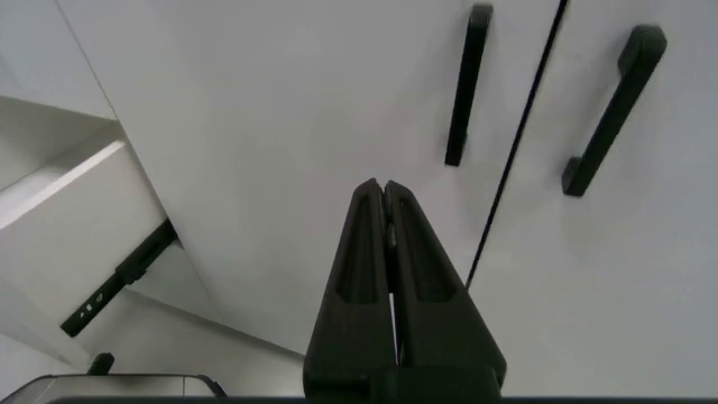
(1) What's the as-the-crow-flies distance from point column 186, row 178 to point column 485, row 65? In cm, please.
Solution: 33.7cm.
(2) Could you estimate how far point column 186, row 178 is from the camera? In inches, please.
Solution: 16.3in.
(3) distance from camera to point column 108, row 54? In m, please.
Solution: 0.330m.
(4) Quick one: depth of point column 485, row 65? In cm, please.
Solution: 22.7cm.
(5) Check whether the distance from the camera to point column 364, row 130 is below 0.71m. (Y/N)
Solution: Y.
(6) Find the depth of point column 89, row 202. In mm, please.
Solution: 403mm.
